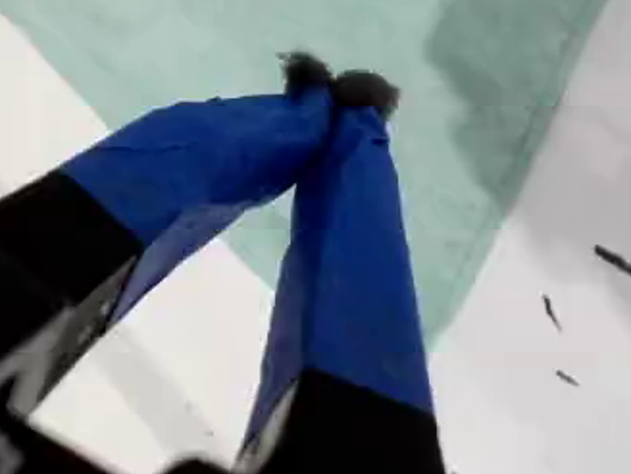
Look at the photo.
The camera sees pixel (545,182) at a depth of 217mm.
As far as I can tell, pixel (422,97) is 231mm from the camera.
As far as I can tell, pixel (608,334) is 218mm from the camera.
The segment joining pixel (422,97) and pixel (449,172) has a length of 20mm.
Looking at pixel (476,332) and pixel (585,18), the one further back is pixel (476,332).
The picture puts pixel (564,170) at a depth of 213mm.
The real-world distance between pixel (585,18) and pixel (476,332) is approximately 84mm.
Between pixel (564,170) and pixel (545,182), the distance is 6mm.
